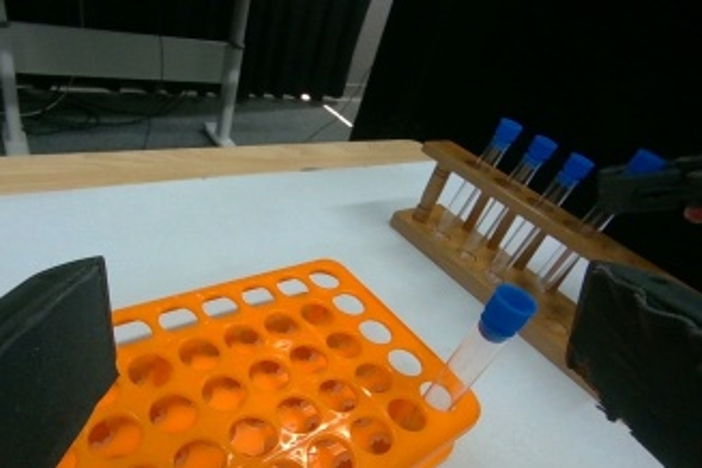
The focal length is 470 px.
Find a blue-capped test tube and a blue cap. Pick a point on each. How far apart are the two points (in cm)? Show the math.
Blue-capped test tube: pixel (645, 164), depth ≈ 28.4 cm
Blue cap: pixel (509, 310), depth ≈ 17.1 cm
Difference in the image plane ≈ 15.6 cm
Depth difference = 28.4 − 17.1 = 11.3 cm
Total distance = √(difference in the image plane² + depth difference²) = √(15.6² + 11.3²) = 19.3 cm
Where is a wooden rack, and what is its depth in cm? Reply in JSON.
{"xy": [415, 222], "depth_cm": 42.6}
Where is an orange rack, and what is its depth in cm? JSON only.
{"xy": [262, 415], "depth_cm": 18.8}
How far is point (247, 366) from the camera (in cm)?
20.6
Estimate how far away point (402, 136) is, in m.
1.50
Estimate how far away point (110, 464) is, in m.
0.16
